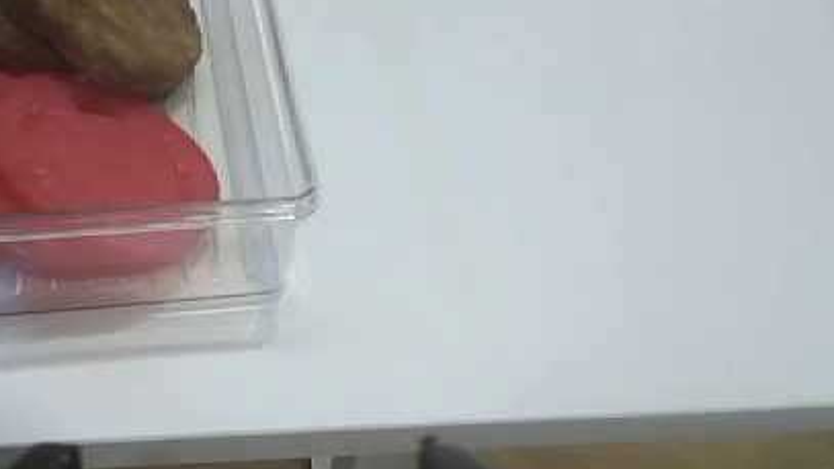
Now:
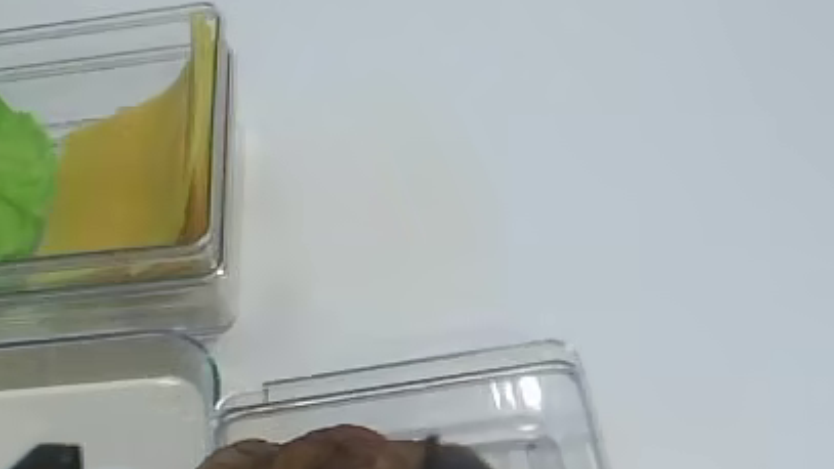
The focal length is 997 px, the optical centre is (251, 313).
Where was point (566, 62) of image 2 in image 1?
out of view
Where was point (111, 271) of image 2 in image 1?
out of view
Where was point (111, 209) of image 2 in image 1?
out of view
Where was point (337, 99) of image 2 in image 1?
out of view
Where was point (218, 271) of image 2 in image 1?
out of view
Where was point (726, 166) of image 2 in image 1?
out of view
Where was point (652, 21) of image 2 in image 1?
out of view
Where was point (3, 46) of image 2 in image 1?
out of view
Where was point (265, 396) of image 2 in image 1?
out of view
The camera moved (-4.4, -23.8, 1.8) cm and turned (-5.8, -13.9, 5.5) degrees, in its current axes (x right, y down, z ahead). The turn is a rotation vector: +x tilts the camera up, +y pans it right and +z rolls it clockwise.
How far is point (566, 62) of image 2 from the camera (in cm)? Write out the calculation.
Same point in image 1: out of view, so can't triangulate
Depth ≈ 48.3 cm
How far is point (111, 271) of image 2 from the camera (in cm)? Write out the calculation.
Same point in image 1: out of view, so can't triangulate
Depth ≈ 41.2 cm
